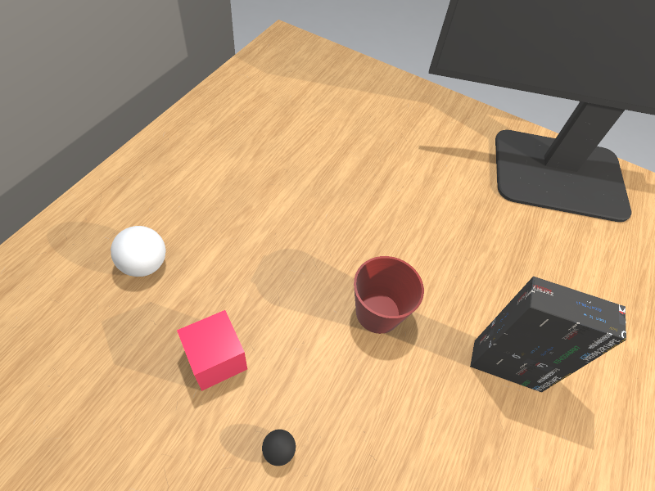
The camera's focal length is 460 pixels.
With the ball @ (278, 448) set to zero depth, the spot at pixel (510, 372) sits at 82 mm.
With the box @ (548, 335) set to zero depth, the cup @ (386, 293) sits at 155 mm.
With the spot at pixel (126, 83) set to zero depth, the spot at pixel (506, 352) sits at -350 mm.
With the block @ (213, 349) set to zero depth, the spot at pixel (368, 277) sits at 87 mm.
